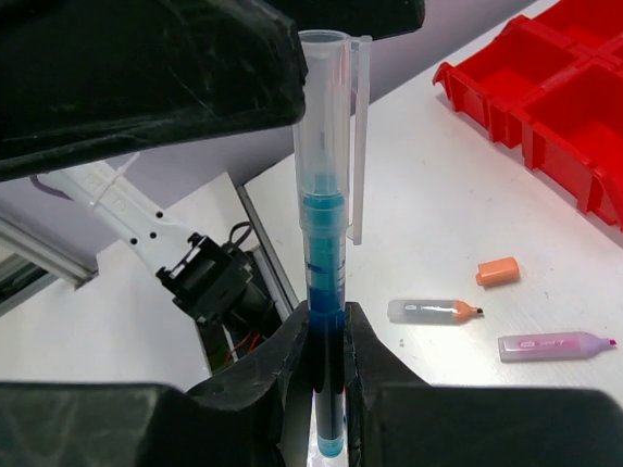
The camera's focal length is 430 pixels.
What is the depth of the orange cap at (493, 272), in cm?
44.0
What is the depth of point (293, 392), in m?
0.092
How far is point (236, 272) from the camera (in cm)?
45.2
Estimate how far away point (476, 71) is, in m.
0.628
